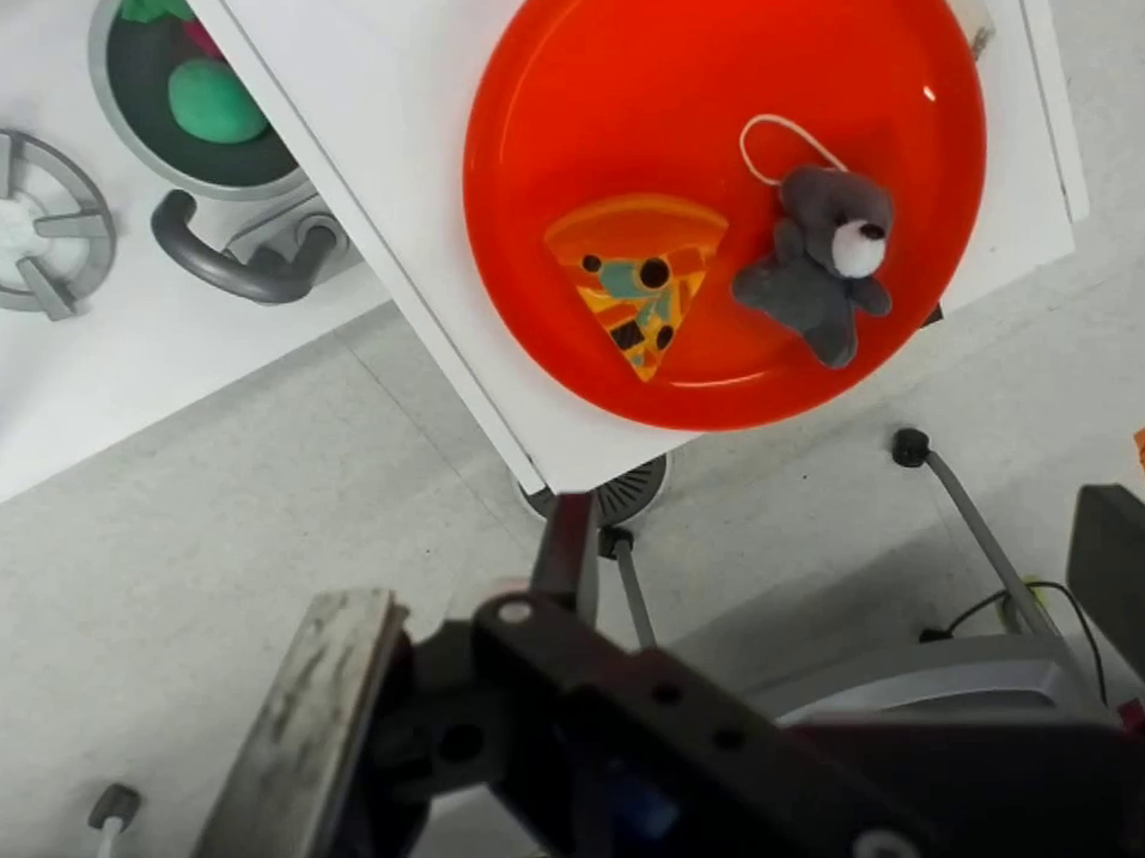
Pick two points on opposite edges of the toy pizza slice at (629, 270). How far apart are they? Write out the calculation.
True span ≈ 5.8 cm
Opposite edges: (549, 228), (692, 303)
Span in the image = √((692 − 549)² + (303 − 228)²) = 161 px
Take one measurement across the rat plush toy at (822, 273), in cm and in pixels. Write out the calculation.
True span ≈ 5.8 cm
Opposite edges: (795, 330), (869, 180)
Span in the image = √((869 − 795)² + (330 − 180)²) = 167 px
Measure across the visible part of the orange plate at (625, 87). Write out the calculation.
True span ≈ 18.1 cm
Opposite edges: (466, 213), (975, 213)
Span in the image = 975 − 466 = 509 px
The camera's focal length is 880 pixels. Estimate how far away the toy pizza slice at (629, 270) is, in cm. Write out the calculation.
Distance from the camera = focal length × true span / span in the image = 880 × 5.8 / 161 = 31.7 cm
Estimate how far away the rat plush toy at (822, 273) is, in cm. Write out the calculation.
Distance from the camera = focal length × true span / span in the image = 880 × 5.8 / 167 = 30.6 cm
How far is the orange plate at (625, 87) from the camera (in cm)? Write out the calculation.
Distance from the camera = focal length × true span / span in the image = 880 × 18.1 / 509 = 31.3 cm
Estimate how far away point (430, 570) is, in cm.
141.6
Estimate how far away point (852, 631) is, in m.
1.529
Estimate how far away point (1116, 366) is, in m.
1.341
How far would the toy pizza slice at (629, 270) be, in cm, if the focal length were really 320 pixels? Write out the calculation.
Distance from the camera = focal length × true span / span in the image = 320 × 5.8 / 161 = 11.5 cm
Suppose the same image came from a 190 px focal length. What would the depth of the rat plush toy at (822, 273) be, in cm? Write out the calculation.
Distance from the camera = focal length × true span / span in the image = 190 × 5.8 / 167 = 6.6 cm
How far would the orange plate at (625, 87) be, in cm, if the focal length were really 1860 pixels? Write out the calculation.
Distance from the camera = focal length × true span / span in the image = 1860 × 18.1 / 509 = 66.1 cm
